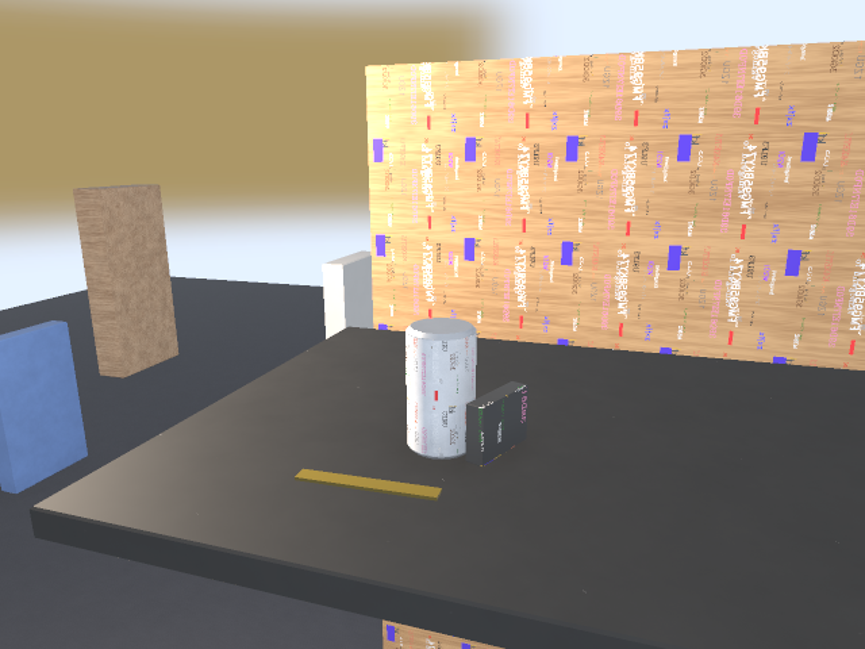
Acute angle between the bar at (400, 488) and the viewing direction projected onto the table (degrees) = 74
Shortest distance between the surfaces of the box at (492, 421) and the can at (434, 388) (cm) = 0.5
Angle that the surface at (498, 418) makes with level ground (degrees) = 90
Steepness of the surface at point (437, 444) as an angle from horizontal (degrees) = 90
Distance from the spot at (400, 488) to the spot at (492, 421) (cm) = 10.5
